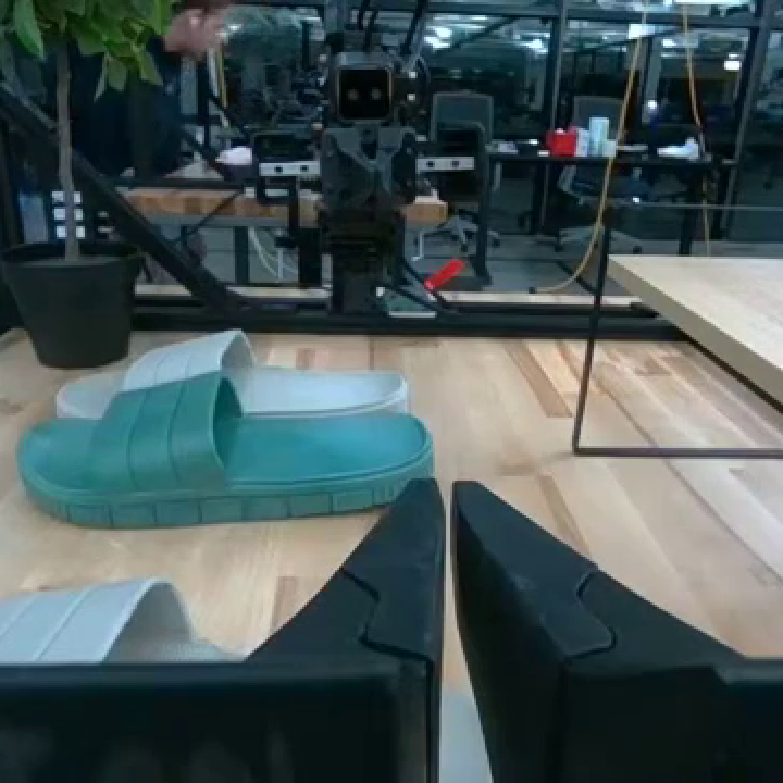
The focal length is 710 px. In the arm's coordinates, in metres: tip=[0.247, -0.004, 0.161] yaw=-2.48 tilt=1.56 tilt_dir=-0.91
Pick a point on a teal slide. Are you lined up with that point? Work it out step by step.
Teal slide: pixel (172, 464)
Where the gripper would land if it went straight down: below the image
Offset right in the image: about -0.135 m
Offset up in the image: about 0.271 m
Image right, in the arm's axes = (cos(yaw), sin(yaw)) = (cos(-2.48), sin(-2.48)) = (-0.789, -0.614)
Image up, in the arm's axes = (-sin(yaw), cos(yaw)) = (0.614, -0.789)
Move = offset right * image right + offset up * image up = -0.135 * (-0.789, -0.614) + 0.271 * (0.614, -0.789) = (0.273, -0.131) m
Goal = tip + move = (0.247, -0.004) + (0.273, -0.131) = (0.520, -0.135) m
Distance to move = sqrt(0.273^2 + (-0.131)^2) = 0.303 m
Lined up (within 0.02 m)? 0.303 >= 0.02, so no
